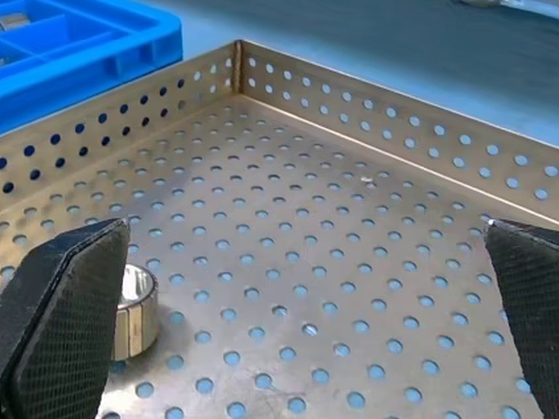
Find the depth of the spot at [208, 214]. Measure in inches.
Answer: 10.1 in from the camera.
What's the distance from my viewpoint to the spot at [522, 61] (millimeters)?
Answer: I'd say 438 mm.
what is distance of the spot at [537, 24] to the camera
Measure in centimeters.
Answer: Somewhere near 50.8 cm.
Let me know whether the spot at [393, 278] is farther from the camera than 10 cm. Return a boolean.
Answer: true
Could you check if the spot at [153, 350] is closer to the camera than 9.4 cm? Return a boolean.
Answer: false
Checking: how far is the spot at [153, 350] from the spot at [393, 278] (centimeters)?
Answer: I'd say 10.8 cm.
